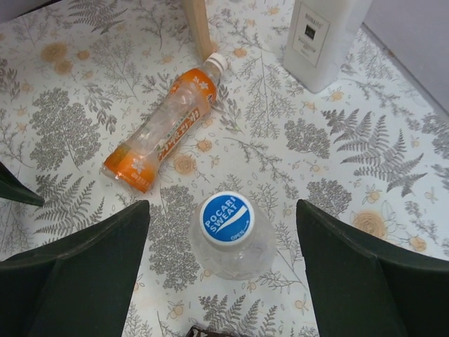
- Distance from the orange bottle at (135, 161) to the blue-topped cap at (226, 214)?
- Around 0.205 meters.
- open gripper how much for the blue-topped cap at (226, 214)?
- Around 0.028 meters.
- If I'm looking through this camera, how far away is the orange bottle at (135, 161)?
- Around 0.317 meters.
